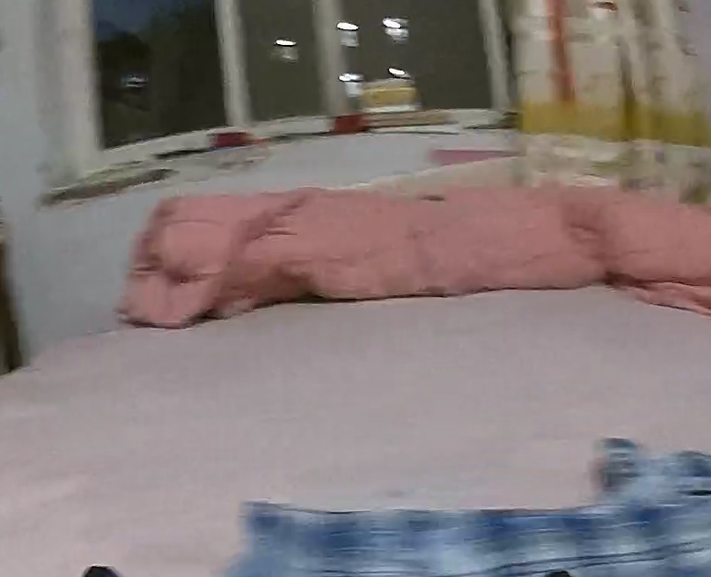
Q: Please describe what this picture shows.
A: The picture shows a bed with a pale pink sheet, a bundled pink quilt along its far side, a blue checked cloth item in the foreground, and a window and patterned curtain behind.
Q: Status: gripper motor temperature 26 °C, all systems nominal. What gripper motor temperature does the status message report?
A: The reported gripper motor temperature is 26 °C.
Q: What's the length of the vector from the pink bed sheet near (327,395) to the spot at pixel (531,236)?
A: about 0.667 m
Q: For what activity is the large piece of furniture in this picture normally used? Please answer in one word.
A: Sleeping
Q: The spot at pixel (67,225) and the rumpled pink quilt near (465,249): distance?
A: about 1.033 m
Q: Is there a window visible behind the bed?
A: Yes, there is.
